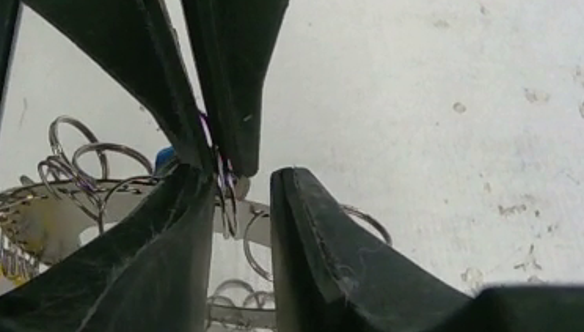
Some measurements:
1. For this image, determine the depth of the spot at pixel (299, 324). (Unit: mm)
107 mm
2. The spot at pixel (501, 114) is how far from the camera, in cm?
38.3 cm
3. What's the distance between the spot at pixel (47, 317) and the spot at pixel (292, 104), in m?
0.298 m
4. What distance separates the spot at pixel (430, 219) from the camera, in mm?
345 mm
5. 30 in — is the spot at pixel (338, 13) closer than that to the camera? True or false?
true
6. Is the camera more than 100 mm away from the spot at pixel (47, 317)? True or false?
false
